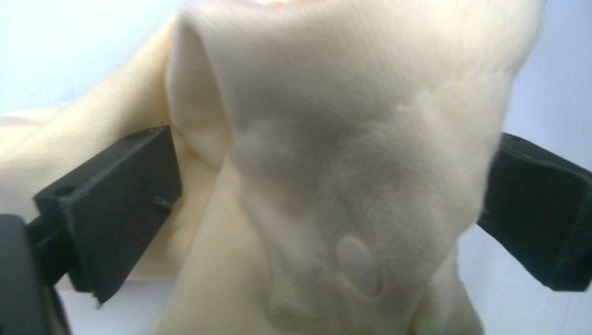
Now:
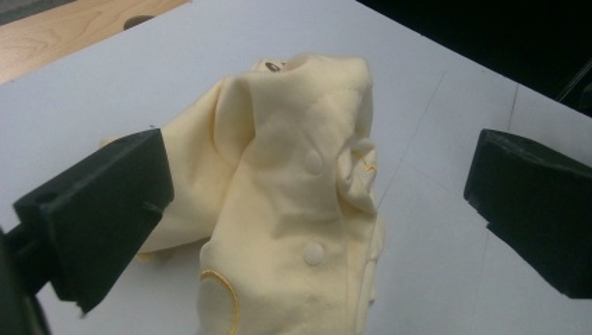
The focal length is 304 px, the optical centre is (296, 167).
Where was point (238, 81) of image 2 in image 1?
[186, 25]
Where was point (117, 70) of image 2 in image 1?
out of view
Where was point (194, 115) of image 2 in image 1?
[129, 80]
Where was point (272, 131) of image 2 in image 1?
[263, 155]
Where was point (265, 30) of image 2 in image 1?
out of view
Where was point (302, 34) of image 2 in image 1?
out of view
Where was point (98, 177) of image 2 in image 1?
on the gripper
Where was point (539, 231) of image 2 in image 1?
on the gripper
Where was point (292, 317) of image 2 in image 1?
out of view
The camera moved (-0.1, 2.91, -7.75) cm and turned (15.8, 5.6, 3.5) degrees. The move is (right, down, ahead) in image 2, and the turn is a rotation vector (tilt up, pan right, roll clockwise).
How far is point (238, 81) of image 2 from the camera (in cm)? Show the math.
Same point in image 1: (186, 25)
Lens distortion: small
With the camera's turn undone = (186, 25) rotated by (-15.8, -5.6, -3.5) degrees = (156, 121)
Shift in x = 156 - 238 = -82 px
Pixels from centre = 156 - 296 = -140 px
Depth = (focal length * move right - pixels from centre * move ahead) / shift = (304 * (-0.1) - (-140) * (-7.75)) / (-82) = (-30.4 - 1085) / (-82) = -1115.4 / (-82) = 13.6 cm
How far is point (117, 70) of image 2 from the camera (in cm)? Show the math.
Same point in image 1: out of view, so can't triangulate
Depth by eye ~ 27.7 cm
